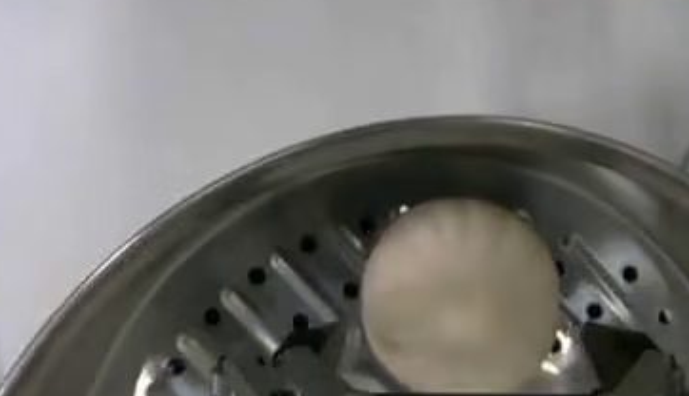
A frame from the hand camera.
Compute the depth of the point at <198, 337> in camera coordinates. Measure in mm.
246 millimetres.
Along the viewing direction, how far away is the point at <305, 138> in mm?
400 millimetres.
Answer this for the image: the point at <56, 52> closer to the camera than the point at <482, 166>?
No.
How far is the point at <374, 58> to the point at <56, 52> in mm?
189 millimetres.
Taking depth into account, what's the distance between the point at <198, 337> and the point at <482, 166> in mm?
127 millimetres.
